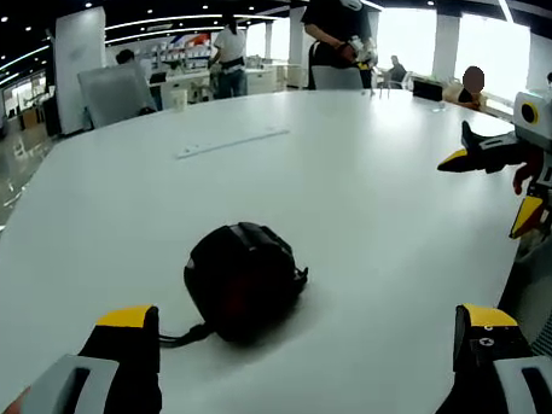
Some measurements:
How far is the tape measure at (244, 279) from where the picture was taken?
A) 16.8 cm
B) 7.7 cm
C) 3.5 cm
A) 16.8 cm
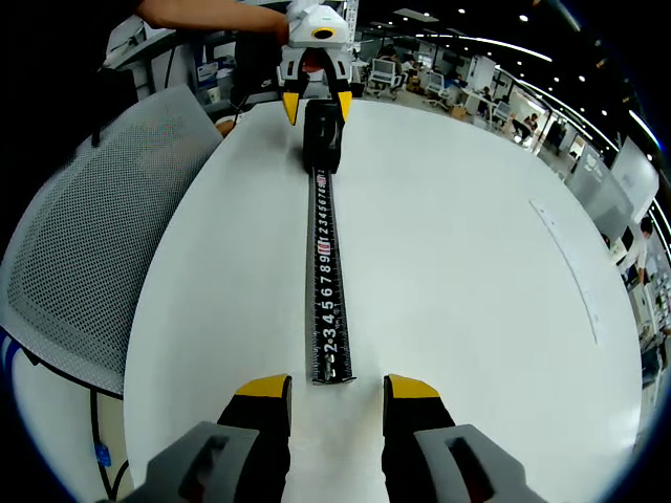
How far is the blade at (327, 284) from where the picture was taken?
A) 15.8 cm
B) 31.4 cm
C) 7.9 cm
A) 15.8 cm
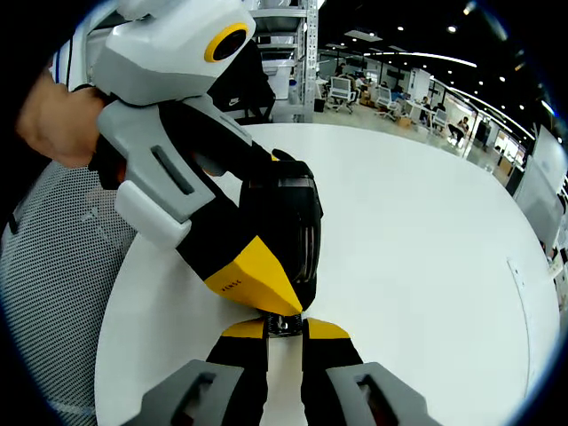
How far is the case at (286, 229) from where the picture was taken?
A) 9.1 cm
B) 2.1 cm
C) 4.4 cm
A) 9.1 cm
